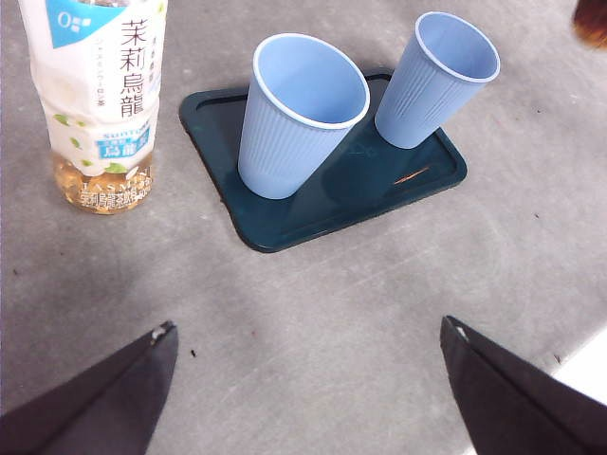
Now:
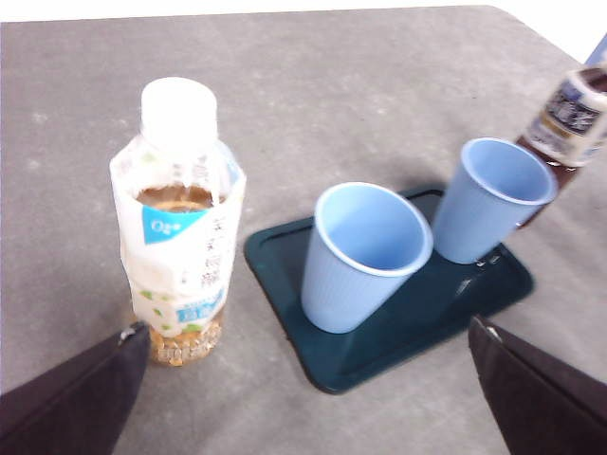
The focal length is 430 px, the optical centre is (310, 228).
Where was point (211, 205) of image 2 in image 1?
[127, 3]
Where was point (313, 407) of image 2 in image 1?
[243, 261]
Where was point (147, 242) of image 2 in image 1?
[55, 43]
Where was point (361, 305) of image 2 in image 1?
[296, 165]
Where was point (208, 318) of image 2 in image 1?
[132, 159]
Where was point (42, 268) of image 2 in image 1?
out of view
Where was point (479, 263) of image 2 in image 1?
[418, 148]
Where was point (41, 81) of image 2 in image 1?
out of view
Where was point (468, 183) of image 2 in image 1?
[418, 54]
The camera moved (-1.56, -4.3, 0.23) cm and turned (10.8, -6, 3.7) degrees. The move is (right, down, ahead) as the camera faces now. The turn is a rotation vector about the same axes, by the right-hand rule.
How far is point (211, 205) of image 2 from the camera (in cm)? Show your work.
Same point in image 1: (127, 3)
Lens distortion: small
Corrected for the turn = (127, 3) rotated by (-10.8, 6, -3.7) degrees = (179, 113)
Shift in y = 113 - 205 = -92 px
Pixels from centre = 113 - 228 = -115 px
Depth = (focal length * move down - pixels from centre * move ahead) / shift = (430 * (-4.3) - (-115) * 0.23) / (-92) = (-1849 - (-26.45)) / (-92) = -1822.55 / (-92) = 19.8 cm
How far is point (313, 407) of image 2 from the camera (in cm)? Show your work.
Same point in image 1: (243, 261)
Lens distortion: small
Corrected for the turn = (243, 261) rotated by (-10.8, 6, -3.7) degrees = (292, 347)
Shift in y = 347 - 407 = -60 px
Pixels from centre = 347 - 228 = 119 px
Depth = (focal length * move down - pixels from centre * move ahead) / shift = (430 * (-4.3) - 119 * 0.23) / (-60) = (-1849 - 27.37) / (-60) = -1876.37 / (-60) = 31.3 cm
